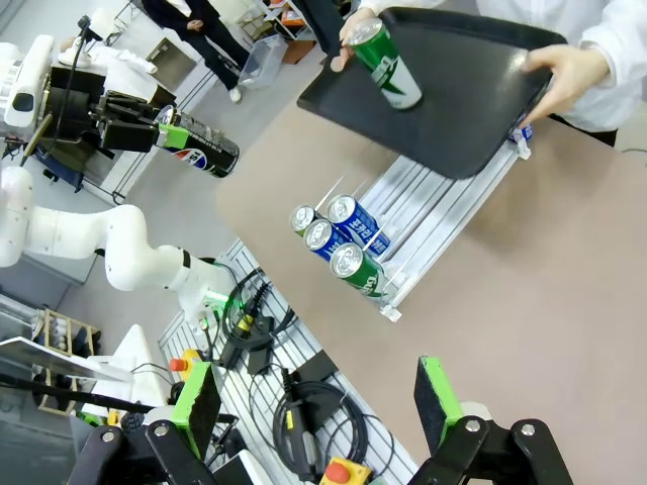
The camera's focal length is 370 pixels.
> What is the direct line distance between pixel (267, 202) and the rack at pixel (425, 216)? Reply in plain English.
The direct distance between pixel (267, 202) and the rack at pixel (425, 216) works out to 42.7 cm.
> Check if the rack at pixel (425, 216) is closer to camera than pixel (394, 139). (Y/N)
N
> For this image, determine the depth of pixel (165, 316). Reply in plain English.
The depth of pixel (165, 316) is 253.6 cm.
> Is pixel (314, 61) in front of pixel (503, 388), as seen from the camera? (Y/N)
N
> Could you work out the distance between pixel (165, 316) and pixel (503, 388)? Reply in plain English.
Measured point to point, pixel (165, 316) and pixel (503, 388) are 254.5 cm apart.
